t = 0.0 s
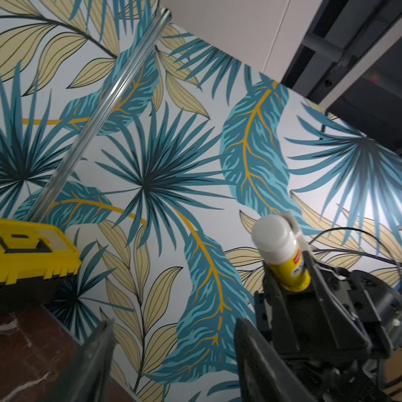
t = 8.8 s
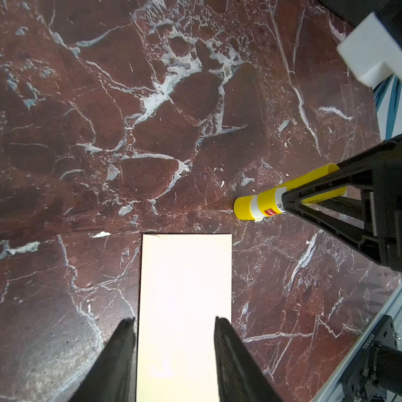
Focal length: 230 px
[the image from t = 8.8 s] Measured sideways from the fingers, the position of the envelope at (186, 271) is 1.4 cm to the right.
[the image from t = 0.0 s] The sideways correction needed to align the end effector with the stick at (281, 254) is 6.9 cm to the right.
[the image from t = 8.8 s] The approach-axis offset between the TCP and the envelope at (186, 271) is 10.7 cm.
